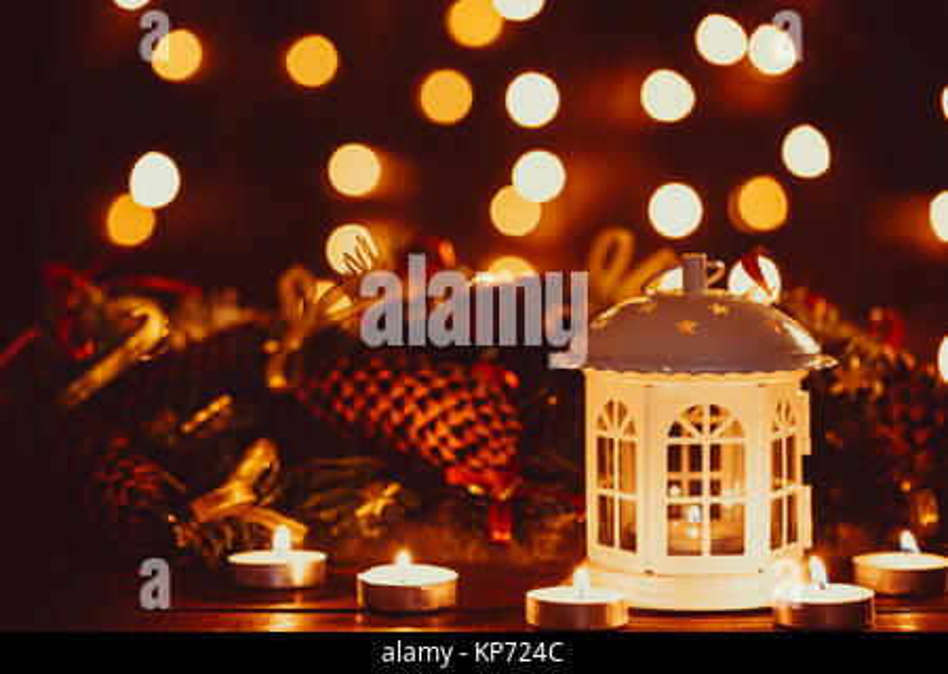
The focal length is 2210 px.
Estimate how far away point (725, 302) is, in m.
0.866
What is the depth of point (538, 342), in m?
0.967
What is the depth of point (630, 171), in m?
1.262
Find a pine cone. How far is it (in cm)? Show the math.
Pixel: (420, 413)
Endpoints: (308, 373), (515, 447)
Size in the image = √((515 - 308)² + (447 - 373)²) = 220 px
Actual size ≈ 9.2 cm
Depth = focal length · actual size / size in the image = 2210 · 9.2 / 220 = 92.4 cm
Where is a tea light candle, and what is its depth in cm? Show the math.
Pixel: (576, 607)
Endpoints: (527, 607), (626, 607)
Size in the image = 626 - 527 = 99 px
Actual size ≈ 3.7 cm
Depth = focal length · actual size / size in the image = 2210 · 3.7 / 99 = 82.6 cm
